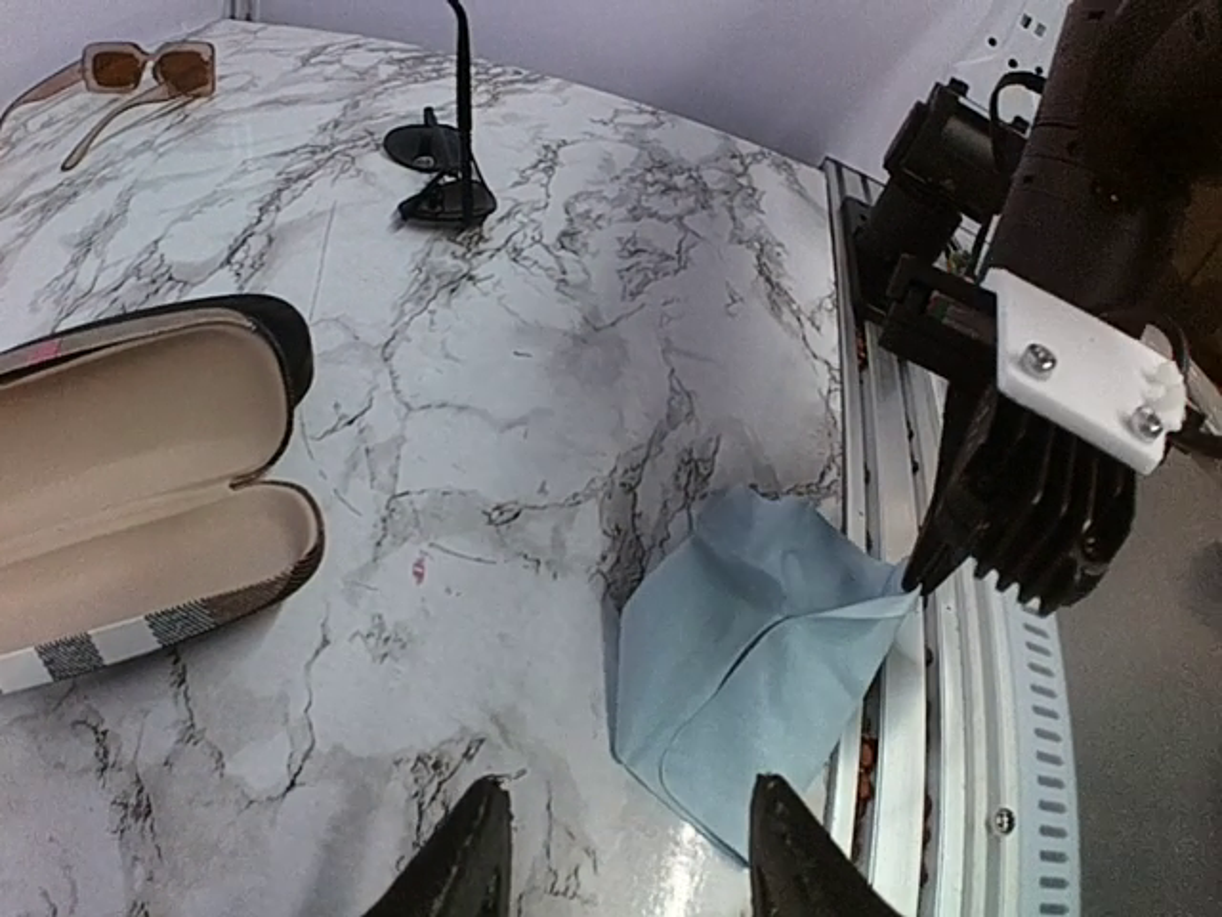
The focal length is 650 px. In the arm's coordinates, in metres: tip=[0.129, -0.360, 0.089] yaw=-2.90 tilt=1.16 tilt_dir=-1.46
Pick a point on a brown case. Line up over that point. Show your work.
Brown case: at (146, 530)
Where the gripper would land: (546, 858)
Offset right in the image ≈ -0.137 m
Offset up in the image ≈ 0.073 m
Image right, in the arm's axes = (cos(yaw), sin(yaw)) = (cos(-2.90), sin(-2.90)) = (-0.971, -0.239)
Image up, in the arm's axes = (-sin(yaw), cos(yaw)) = (0.239, -0.971)
Move = offset right * image right + offset up * image up = -0.137 * (-0.971, -0.239) + 0.073 * (0.239, -0.971) = (0.150, -0.038) m
Target = tip + move = (0.129, -0.360) + (0.150, -0.038) = (0.279, -0.398) m
Length of the move = sqrt(0.150^2 + (-0.038)^2) = 0.155 m
Lined up before moving (within 0.02 m)? 0.155 >= 0.02, so no
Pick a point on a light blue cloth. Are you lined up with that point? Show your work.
Light blue cloth: at (757, 635)
Where the gripper would land: (546, 858)
Offset right in the image ≈ 0.063 m
Offset up in the image ≈ 0.071 m
Image right, in the arm's axes = (cos(yaw), sin(yaw)) = (cos(-2.90), sin(-2.90)) = (-0.971, -0.239)
Image up, in the arm's axes = (-sin(yaw), cos(yaw)) = (0.239, -0.971)
Move = offset right * image right + offset up * image up = 0.063 * (-0.971, -0.239) + 0.071 * (0.239, -0.971) = (-0.044, -0.084) m
Target = tip + move = (0.129, -0.360) + (-0.044, -0.084) = (0.085, -0.444) m
Length of the move = sqrt((-0.044)^2 + (-0.084)^2) = 0.095 m
Lined up (within 0.02 m)? 0.095 >= 0.02, so no
